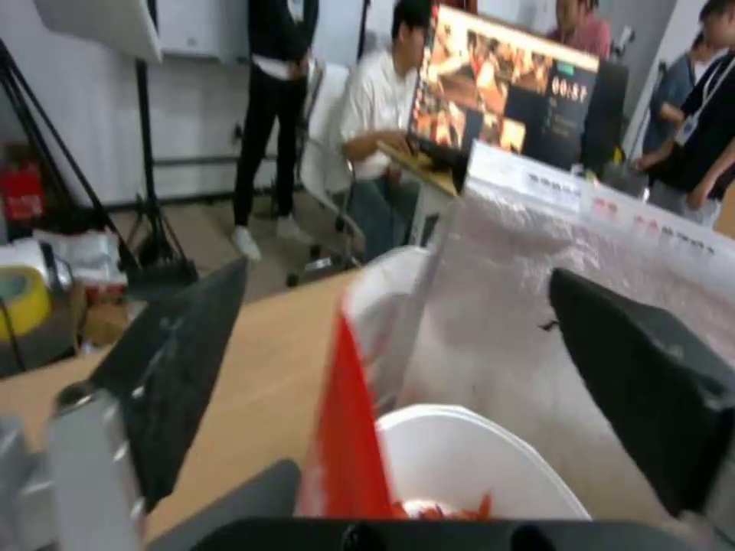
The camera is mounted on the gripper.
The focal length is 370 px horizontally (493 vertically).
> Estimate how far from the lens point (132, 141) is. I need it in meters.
about 2.364 meters
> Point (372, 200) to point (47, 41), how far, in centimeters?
about 182.7 centimeters
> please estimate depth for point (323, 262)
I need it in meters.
about 2.492 meters
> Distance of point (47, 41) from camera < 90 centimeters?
no
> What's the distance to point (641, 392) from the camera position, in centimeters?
about 8.3 centimeters
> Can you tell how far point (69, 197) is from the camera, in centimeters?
about 207.3 centimeters
